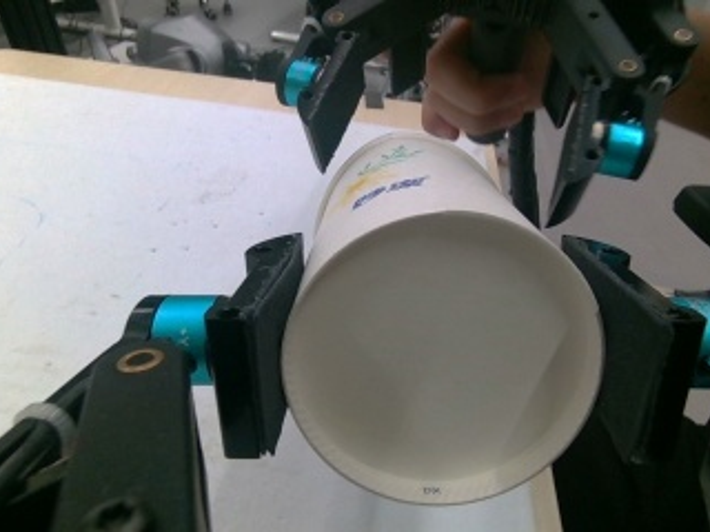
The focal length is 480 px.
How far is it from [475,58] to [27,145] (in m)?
0.368

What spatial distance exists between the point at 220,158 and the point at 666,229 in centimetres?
124.8

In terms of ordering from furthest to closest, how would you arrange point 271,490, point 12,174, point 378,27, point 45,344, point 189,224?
point 12,174 > point 189,224 > point 45,344 > point 271,490 > point 378,27

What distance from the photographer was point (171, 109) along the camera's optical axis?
0.468 m

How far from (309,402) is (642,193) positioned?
137.8 cm

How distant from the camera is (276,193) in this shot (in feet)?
1.211

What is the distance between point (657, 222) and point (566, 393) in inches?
54.41

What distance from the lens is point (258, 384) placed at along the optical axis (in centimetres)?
7.8

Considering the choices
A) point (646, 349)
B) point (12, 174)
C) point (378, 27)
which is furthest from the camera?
point (12, 174)

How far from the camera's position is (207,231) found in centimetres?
32.9

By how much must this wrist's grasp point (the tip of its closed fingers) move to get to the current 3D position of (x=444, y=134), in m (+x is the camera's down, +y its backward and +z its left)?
(-0.076, -0.135, -0.029)

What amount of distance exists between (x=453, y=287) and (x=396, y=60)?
13.9 centimetres

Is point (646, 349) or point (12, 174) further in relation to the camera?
point (12, 174)

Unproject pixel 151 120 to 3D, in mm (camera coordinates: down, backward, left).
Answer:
(-132, -449, 183)

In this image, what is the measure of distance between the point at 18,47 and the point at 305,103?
1346mm

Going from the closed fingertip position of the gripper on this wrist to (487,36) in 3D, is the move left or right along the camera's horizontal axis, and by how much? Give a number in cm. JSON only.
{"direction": "right", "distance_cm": 3.8}

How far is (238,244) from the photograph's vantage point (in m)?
0.321

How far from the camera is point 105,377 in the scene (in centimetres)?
6.5

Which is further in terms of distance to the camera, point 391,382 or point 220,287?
point 220,287

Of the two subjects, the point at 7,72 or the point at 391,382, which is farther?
the point at 7,72

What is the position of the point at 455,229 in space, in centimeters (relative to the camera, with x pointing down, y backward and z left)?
(-0.6, -7.5, -1.6)

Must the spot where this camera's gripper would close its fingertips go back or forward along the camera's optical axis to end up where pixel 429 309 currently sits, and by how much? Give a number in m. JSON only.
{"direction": "back", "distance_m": 0.034}

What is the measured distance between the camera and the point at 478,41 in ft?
0.660

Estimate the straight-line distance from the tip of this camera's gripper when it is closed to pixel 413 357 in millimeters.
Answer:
33

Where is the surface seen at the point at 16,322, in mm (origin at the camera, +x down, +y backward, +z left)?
(29, -261, 175)

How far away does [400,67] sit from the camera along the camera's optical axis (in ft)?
0.628

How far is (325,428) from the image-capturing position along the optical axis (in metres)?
0.085
